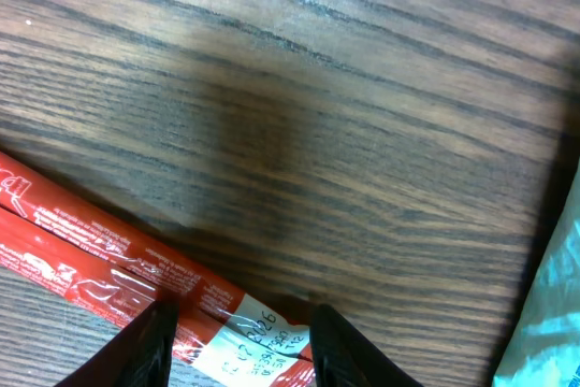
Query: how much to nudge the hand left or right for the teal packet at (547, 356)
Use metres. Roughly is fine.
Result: Maybe 0.08 m right.
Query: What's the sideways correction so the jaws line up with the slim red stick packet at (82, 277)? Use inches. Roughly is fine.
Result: It comes to 2 in left.
